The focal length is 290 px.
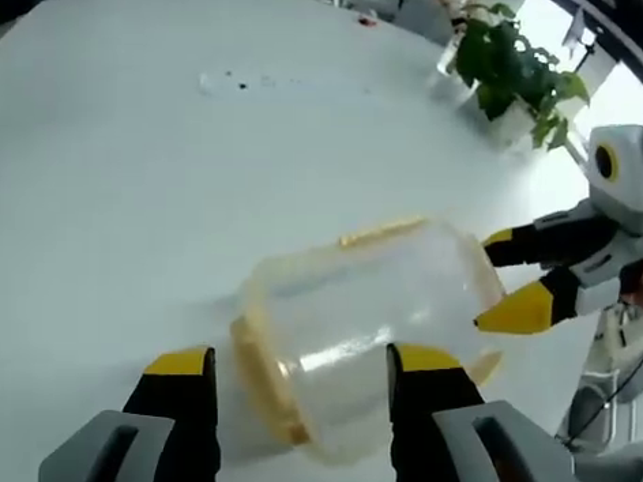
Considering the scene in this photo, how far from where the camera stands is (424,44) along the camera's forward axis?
86.6cm

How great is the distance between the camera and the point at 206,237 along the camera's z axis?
0.655 ft

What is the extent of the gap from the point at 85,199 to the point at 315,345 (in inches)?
8.11

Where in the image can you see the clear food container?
[368, 327]

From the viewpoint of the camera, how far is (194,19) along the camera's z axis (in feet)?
1.210

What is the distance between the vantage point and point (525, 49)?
384mm

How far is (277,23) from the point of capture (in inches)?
18.08

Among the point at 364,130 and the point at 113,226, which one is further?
the point at 364,130

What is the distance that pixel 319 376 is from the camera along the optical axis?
0.578 feet

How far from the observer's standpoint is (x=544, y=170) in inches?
26.05

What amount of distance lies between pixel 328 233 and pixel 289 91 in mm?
207

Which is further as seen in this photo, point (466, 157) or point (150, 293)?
point (466, 157)

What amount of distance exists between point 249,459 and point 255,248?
0.151 m

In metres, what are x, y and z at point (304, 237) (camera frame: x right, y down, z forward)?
(-0.014, -0.003, 0.233)

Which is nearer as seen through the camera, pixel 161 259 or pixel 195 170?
pixel 161 259

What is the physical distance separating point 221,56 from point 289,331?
36.6 cm

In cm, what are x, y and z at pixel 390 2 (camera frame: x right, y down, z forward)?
(56.6, -177.5, 158.6)

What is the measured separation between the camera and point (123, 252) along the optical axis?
167 millimetres

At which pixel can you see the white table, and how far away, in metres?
[104, 199], 0.177 metres
